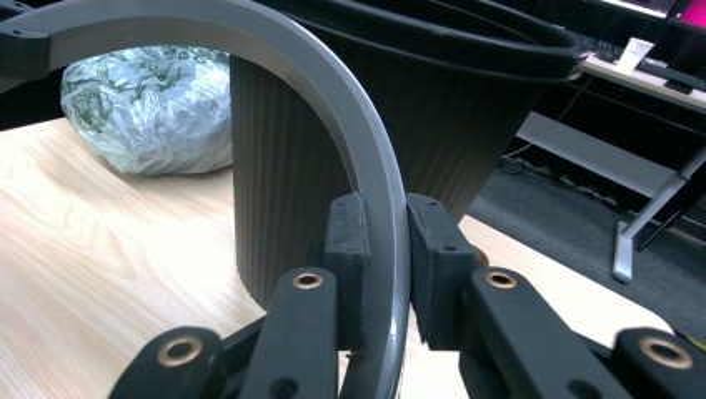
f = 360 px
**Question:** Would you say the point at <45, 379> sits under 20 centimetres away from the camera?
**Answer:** No

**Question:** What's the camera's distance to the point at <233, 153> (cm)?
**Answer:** 27.0 centimetres

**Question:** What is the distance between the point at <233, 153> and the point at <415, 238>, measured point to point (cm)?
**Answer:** 21.3 centimetres

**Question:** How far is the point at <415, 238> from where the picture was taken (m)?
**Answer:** 0.090 metres

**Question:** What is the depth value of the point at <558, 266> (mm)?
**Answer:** 485 millimetres

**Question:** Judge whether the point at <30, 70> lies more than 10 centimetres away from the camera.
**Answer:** Yes

